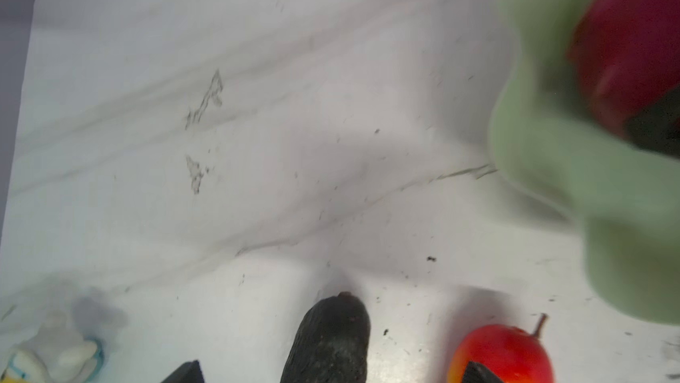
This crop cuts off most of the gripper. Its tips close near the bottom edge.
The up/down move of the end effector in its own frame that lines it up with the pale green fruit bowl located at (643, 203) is 2.7 centimeters up.
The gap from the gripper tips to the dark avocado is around 5.7 centimeters.
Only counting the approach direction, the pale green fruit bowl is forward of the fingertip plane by 8.5 centimeters.
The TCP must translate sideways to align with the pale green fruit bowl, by 18.6 centimeters right.
